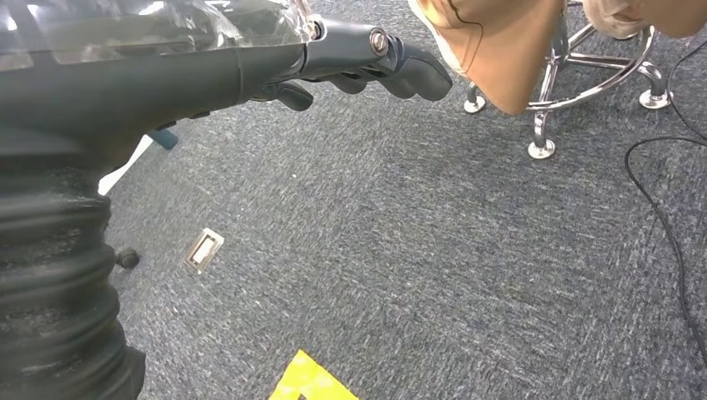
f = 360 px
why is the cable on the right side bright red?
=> the cable on the right is actually black, not red.
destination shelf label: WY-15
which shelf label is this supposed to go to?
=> it's supposed to go to shelf WY-15.
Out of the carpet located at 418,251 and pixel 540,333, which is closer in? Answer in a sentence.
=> Of the carpet located at 418,251 and pixel 540,333, the camera is closer to pixel 540,333.
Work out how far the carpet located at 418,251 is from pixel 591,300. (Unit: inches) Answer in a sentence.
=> Measured in 3D, the distance from the carpet located at 418,251 to pixel 591,300 is 10.9 inches.
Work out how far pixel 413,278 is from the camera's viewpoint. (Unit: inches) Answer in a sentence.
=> From the look of it, pixel 413,278 is 25.3 inches from the camera.
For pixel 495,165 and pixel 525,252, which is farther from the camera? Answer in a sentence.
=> Between pixel 495,165 and pixel 525,252, the more distant from the lens is pixel 495,165.
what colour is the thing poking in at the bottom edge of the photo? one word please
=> yellow
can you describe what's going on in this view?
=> a dark robotic hand and arm reach in from the left over a carpeted floor. at the top right there's a tan, smooth-looking object near a shiny metal stand or chair base, with a black cable running down the right side. a small rectangular plate sits on the floor, and a bright piece of something pokes in at the bottom edge.
